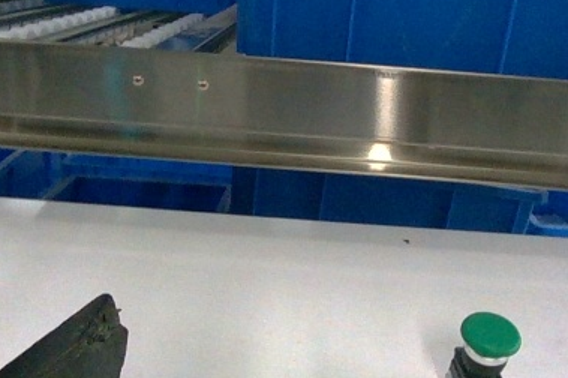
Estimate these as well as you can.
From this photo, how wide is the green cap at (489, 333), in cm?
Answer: approx. 3.6 centimetres
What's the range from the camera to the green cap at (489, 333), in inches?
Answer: approx. 15.0 inches
